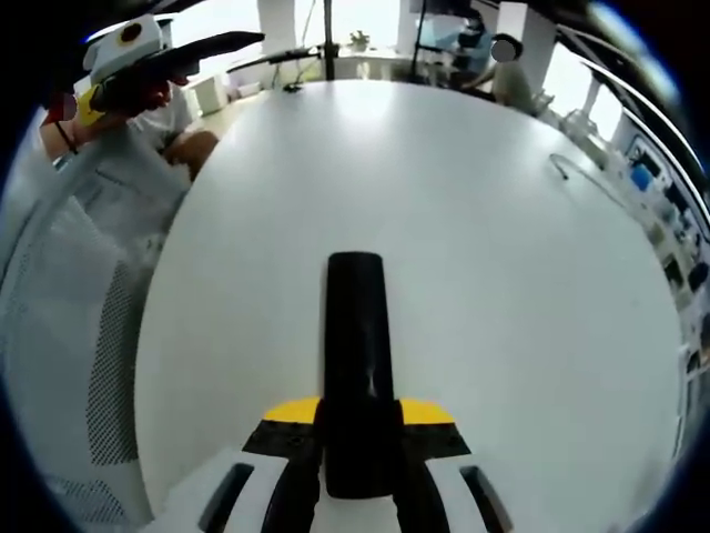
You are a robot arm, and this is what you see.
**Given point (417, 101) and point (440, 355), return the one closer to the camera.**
point (440, 355)

